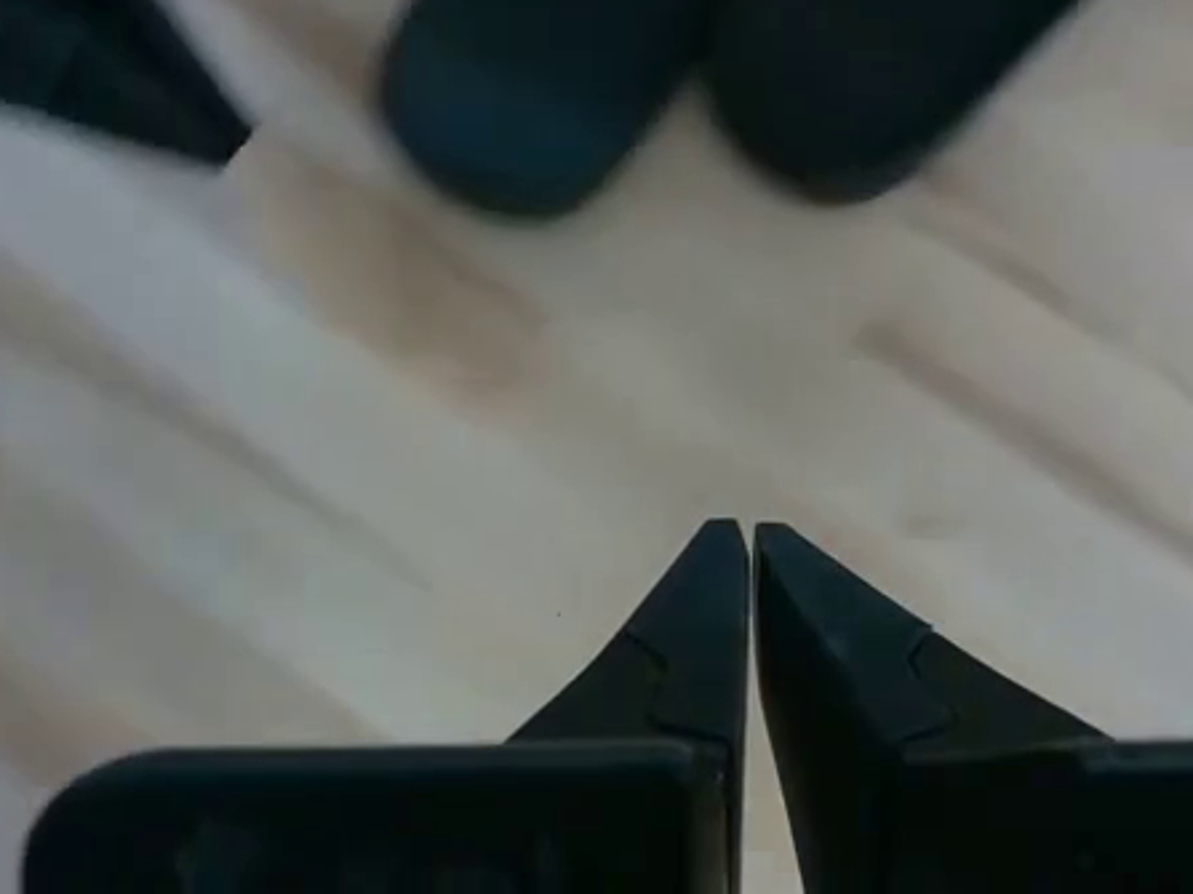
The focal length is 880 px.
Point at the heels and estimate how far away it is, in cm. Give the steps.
Location: (633, 41)
Edge pixels: (382, 76), (1004, 76)
Apparent size = 1004 - 382 = 622 px
Physical size: about 19.2 cm
Distance from the camera = focal length * physical size / apparent size = 880 * 19.2 / 622 = 27.2 cm
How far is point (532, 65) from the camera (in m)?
0.267
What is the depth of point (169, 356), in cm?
27.9
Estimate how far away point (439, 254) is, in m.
0.277
